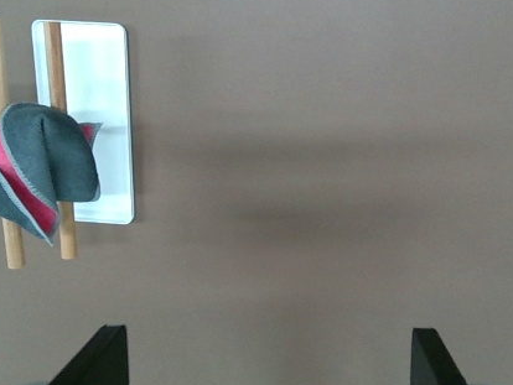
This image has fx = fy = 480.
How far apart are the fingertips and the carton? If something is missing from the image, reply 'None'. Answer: None
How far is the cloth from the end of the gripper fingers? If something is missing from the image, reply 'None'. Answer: Approx. 36.4 cm
